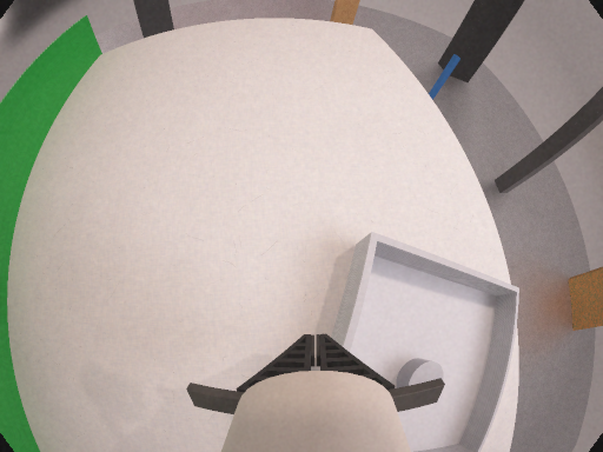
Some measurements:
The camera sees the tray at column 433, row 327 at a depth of 8.0 in.
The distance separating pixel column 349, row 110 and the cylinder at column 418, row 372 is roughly 13.5 in.
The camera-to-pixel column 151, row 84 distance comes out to 11.3 in.
